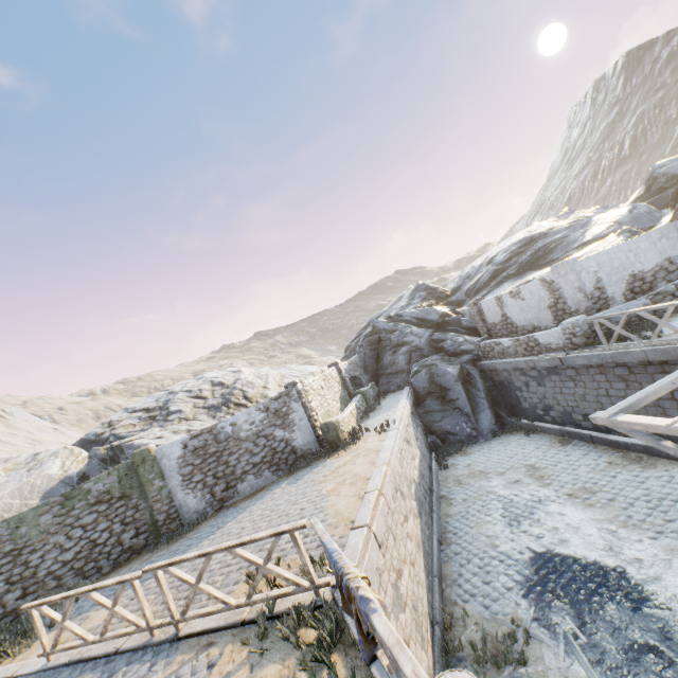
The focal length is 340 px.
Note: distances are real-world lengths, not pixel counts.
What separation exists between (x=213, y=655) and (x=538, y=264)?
28223 millimetres

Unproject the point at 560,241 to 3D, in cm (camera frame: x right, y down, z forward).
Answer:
(1675, -739, 2558)

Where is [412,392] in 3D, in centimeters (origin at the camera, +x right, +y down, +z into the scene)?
(420, 305, 1934)

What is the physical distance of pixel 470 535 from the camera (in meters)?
10.4

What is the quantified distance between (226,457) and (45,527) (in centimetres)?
576

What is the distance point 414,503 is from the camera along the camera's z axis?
10258 millimetres

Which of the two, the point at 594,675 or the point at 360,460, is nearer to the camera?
the point at 594,675

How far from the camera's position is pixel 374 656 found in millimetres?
3750

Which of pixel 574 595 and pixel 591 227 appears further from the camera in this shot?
pixel 591 227

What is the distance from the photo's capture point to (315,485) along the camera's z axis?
414 inches

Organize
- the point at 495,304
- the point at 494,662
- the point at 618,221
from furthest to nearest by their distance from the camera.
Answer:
the point at 618,221
the point at 495,304
the point at 494,662

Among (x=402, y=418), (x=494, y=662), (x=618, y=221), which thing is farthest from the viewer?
(x=618, y=221)

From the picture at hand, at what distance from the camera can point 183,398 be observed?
69.9 ft

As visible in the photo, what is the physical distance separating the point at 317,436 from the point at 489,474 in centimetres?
701

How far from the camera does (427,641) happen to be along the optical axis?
22.5 feet

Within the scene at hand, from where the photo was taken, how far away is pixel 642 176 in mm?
75250

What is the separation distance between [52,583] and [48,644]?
5.01 metres

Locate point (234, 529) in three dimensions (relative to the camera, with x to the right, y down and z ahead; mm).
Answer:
(-3037, 5535, 9867)

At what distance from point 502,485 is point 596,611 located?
18.6 feet

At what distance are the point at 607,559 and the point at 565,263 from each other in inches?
375

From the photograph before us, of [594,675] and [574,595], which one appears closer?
[594,675]

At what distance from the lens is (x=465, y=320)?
21.6 meters

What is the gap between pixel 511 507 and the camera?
10844 mm
